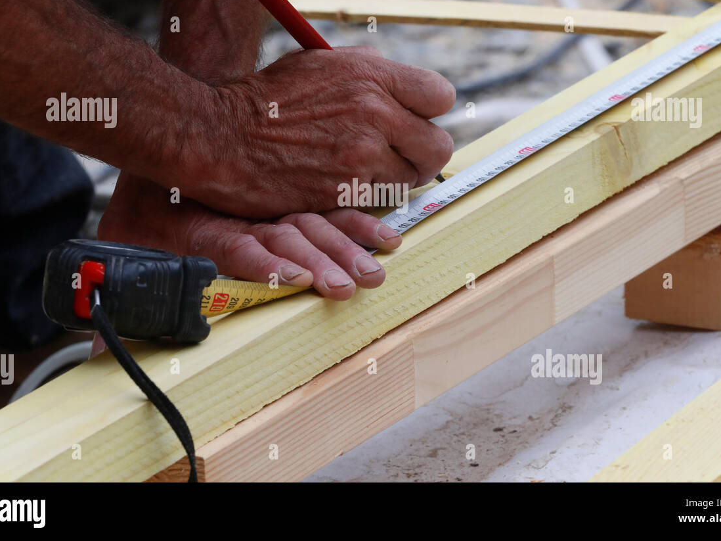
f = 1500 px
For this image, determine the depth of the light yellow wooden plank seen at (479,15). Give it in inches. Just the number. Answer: 50.5
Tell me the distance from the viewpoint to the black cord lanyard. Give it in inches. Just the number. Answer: 28.2
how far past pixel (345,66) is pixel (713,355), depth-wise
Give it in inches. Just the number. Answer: 5.3
